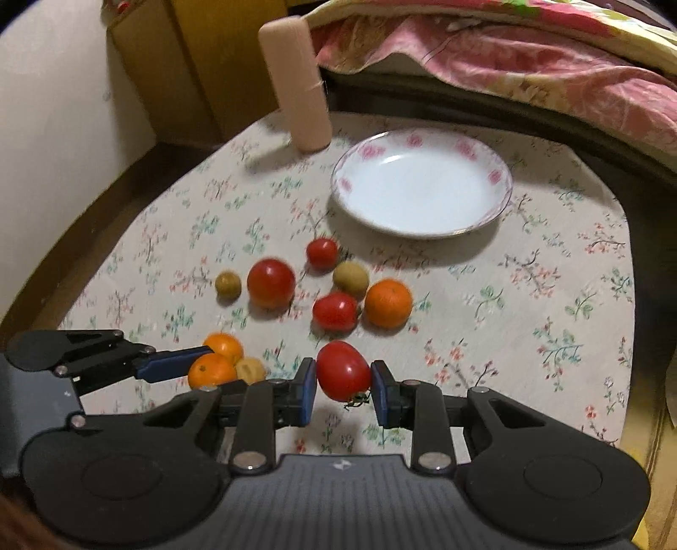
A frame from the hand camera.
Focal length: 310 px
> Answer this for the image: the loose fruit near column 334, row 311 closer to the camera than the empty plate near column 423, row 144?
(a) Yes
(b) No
a
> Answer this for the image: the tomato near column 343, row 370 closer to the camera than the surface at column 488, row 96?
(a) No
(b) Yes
b
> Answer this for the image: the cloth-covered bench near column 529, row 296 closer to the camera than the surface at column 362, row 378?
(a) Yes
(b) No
b
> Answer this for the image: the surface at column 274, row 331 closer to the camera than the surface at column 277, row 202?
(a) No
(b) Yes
b
